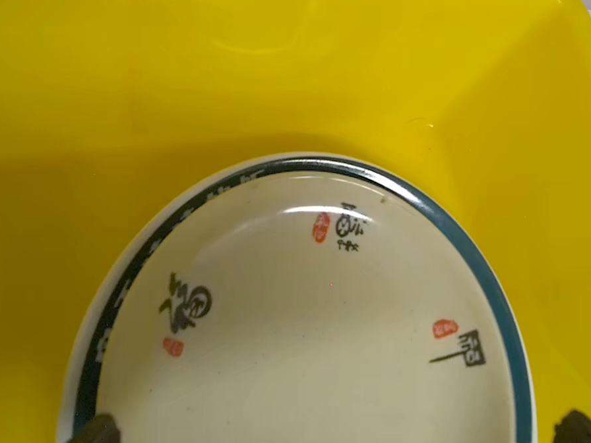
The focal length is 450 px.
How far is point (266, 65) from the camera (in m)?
0.16
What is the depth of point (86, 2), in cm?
11.9
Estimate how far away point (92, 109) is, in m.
0.16
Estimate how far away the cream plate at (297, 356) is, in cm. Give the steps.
Actual span ≈ 17.0 cm
Edges: (68, 370), (528, 370)
Apparent span = 528 − 68 = 460 px
Distance = focal length × actual span / apparent span = 450 × 17.0 / 460 = 16.6 cm
